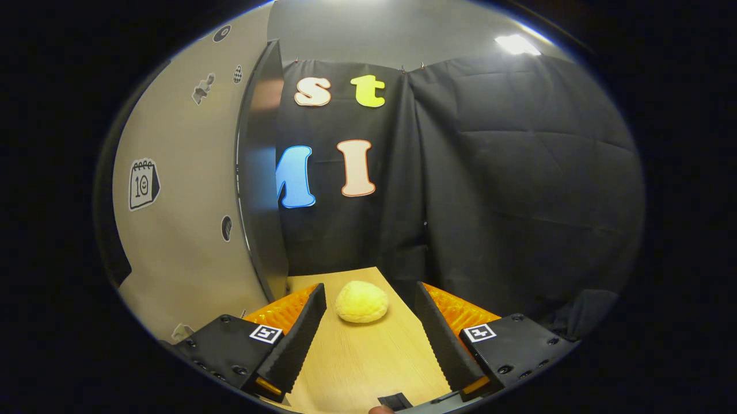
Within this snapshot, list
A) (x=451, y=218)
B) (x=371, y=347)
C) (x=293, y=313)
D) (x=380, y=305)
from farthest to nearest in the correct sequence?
1. (x=451, y=218)
2. (x=380, y=305)
3. (x=371, y=347)
4. (x=293, y=313)

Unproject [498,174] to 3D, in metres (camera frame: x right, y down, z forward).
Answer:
(0.489, -0.157, 0.549)

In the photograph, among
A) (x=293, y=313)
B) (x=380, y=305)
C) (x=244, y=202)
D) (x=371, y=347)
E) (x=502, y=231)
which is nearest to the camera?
(x=293, y=313)

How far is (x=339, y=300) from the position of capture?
1.560ft

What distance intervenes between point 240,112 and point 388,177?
2.209ft

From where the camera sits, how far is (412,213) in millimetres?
829

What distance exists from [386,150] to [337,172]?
26.6 centimetres

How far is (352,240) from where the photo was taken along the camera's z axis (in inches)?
31.04

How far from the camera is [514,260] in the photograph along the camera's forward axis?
518 millimetres

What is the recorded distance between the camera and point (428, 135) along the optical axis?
30.38 inches

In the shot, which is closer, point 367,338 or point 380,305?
point 367,338

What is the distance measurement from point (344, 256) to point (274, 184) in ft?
1.509

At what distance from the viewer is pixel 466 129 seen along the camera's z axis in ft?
2.008

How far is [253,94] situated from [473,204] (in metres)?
0.809

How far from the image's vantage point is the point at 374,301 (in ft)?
1.495

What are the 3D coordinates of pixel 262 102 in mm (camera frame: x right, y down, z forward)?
(-254, -296, 302)

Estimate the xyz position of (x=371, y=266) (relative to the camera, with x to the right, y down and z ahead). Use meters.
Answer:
(0.011, 0.301, 0.835)

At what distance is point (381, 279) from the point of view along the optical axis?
27.41 inches

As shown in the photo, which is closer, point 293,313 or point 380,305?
point 293,313

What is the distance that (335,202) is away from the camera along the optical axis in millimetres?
748

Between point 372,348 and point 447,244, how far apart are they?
578mm

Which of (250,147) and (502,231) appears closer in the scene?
(250,147)

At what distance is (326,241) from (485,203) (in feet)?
2.221
